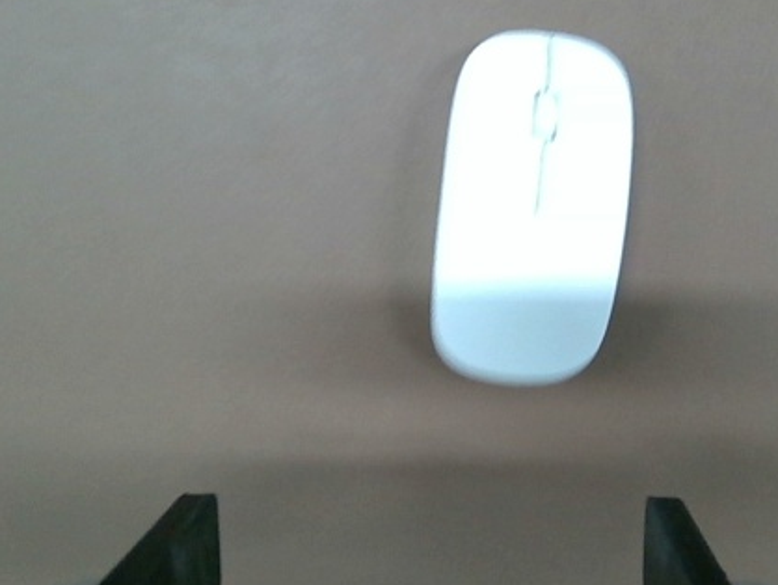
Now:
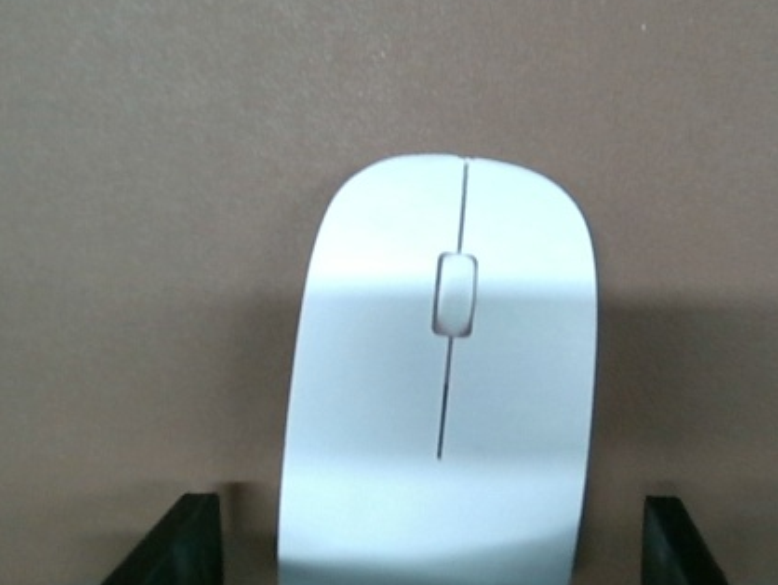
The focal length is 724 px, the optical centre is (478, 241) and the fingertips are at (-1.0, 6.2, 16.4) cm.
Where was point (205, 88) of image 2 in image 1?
out of view
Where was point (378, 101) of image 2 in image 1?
[490, 0]
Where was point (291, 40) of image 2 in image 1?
out of view
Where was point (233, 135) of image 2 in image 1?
[392, 23]
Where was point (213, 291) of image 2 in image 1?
[382, 125]
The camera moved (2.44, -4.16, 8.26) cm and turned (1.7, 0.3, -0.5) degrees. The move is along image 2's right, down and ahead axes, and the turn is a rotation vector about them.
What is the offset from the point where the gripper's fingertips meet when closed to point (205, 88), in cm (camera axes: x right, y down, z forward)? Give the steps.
Match in image 1: out of view, so can't triangulate
Estimated depth ≈ 15.1 cm
Right of the camera = (x − centre x) × depth ÷ focal length = (205 − 478) × 15.1 ÷ 724 = -5.7 cm
Down from the camera = (y − centre y) × depth ÷ focal length = (88 − 241) × 15.1 ÷ 724 = -3.2 cm
From the fingertips = (right, down, depth) − fingertips = (-5.7, -3.2, 15.1) − (-1.0, 6.2, 16.4) = (-4.7, -9.4, -1.3) cm
Is that point where the fingertips would close? no
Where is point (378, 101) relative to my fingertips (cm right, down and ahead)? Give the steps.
Match in image 1: (490, 0)
Lens distortion: small
Corrected for the turn = (490, 0) rotated by (-1.7, -0.3, 0.5) degrees = (488, 24)
Shift in x = 488 − 378 = 110 px
Pixels from centre = 488 − 478 = 10 px
Depth = (focal length × move right − pixels from centre × move ahead) ÷ shift = (724 × 2.44 − 10 × 8.26) ÷ 110 = (1766.56 − 82.6) ÷ 110 = 1683.96 ÷ 110 = 15.3 cm
Right of the camera = (x − centre x) × depth ÷ focal length = (378 − 478) × 15.3 ÷ 724 = -2.1 cm
Down from the camera = (y − centre y) × depth ÷ focal length = (101 − 241) × 15.3 ÷ 724 = -3.0 cm
From the fingertips = (right, down, depth) − fingertips = (-2.1, -3.0, 15.3) − (-1.0, 6.2, 16.4) = (-1.1, -9.2, -1.1) cm
Is that point where the fingertips would close? no
